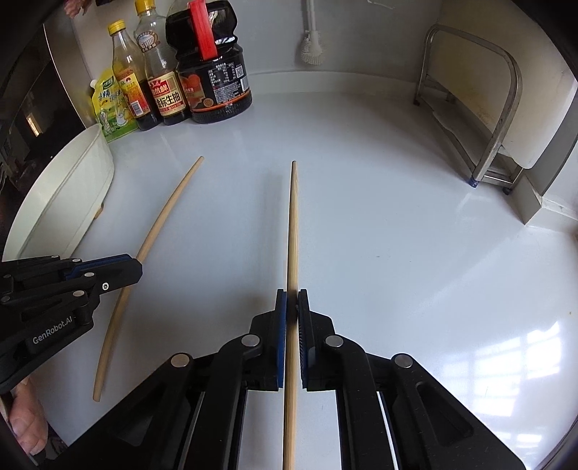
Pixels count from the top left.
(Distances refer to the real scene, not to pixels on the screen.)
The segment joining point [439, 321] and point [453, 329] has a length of 1.5 centimetres.
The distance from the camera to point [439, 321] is 12.6 centimetres.
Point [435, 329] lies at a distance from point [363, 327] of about 5.6 centimetres.
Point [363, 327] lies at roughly 13.2 centimetres from the camera.
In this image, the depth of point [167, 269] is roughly 16.5 centimetres.
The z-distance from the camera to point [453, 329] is 12.1 centimetres.
